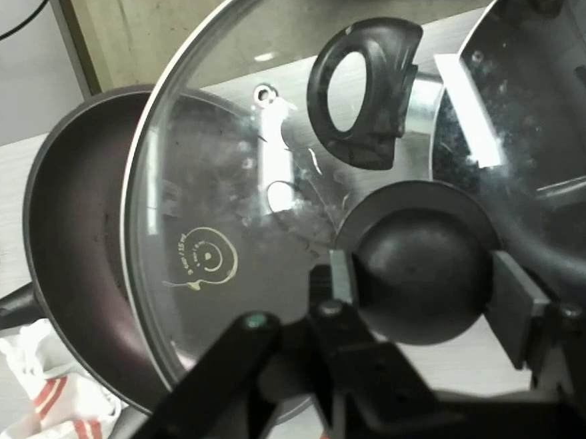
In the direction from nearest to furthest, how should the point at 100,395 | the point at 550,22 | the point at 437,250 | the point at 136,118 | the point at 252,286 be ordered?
1. the point at 437,250
2. the point at 550,22
3. the point at 252,286
4. the point at 136,118
5. the point at 100,395

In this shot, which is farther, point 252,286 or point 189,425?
point 252,286

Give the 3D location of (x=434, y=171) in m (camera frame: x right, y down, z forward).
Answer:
(0.063, -0.021, 0.214)

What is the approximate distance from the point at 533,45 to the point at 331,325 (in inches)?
6.14

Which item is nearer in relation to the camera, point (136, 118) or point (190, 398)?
point (190, 398)

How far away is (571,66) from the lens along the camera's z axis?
0.639 feet

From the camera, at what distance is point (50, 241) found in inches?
19.31

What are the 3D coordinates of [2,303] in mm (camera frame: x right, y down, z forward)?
(-297, 87, 523)

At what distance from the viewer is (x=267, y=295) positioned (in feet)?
0.76

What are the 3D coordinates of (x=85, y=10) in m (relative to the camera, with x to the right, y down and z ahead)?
(-0.670, -0.678, 1.647)

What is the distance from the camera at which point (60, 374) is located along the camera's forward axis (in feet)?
1.86

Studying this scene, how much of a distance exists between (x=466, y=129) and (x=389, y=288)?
93 millimetres

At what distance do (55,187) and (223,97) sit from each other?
30.8 centimetres

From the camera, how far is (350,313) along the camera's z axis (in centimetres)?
12.3

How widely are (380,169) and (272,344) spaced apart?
0.13m

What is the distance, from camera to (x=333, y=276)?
14.7 cm

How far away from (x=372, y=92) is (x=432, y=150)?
0.04m

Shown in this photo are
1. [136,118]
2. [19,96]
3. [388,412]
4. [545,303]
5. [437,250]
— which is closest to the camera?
[388,412]

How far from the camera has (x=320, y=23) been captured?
21.4 cm

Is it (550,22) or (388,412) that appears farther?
(550,22)

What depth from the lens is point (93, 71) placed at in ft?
5.61

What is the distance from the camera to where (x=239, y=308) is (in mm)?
235

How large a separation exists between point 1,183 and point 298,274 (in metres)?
0.45
